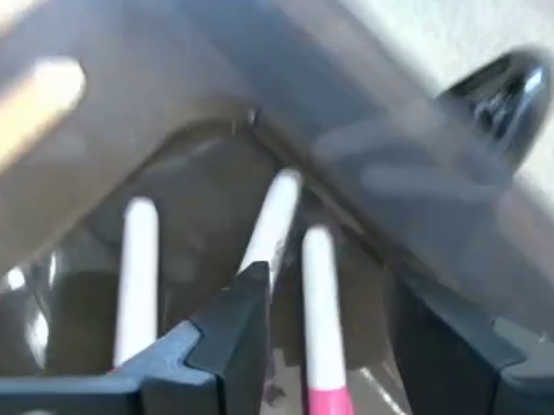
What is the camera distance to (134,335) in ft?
0.438

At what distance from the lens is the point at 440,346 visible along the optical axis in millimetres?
75

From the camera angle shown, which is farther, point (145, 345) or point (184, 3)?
point (184, 3)

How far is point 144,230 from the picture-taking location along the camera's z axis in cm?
14.3

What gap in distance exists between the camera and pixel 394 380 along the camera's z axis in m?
0.156

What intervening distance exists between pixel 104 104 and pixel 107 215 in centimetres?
3.8

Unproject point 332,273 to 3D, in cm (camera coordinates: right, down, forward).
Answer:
(1.9, 2.2, 14.7)

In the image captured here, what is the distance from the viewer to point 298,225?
156 millimetres

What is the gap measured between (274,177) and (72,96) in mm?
74

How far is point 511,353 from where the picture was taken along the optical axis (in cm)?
6.2

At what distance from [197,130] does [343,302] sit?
80 millimetres

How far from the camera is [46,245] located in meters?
0.147

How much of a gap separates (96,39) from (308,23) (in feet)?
0.244

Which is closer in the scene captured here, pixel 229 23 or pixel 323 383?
pixel 323 383

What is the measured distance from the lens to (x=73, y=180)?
0.492ft

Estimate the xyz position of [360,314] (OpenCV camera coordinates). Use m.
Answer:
(0.030, 0.038, 0.157)

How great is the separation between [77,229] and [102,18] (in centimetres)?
7.3

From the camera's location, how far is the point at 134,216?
0.145 meters

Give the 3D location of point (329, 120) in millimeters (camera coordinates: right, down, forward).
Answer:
(19, -31, 159)

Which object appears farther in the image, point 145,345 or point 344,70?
point 344,70

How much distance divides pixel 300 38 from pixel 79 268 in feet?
0.362
